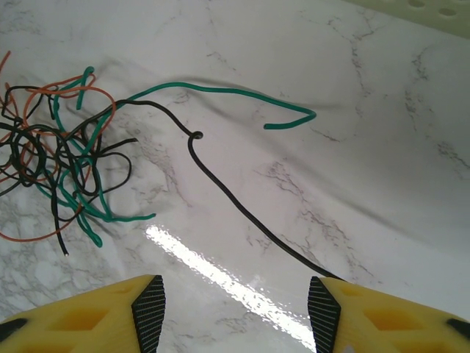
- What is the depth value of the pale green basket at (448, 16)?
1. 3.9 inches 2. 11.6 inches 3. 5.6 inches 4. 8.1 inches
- 3. 5.6 inches
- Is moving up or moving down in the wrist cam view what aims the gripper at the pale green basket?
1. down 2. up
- 2. up
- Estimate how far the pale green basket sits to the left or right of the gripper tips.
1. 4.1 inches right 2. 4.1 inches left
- 1. 4.1 inches right
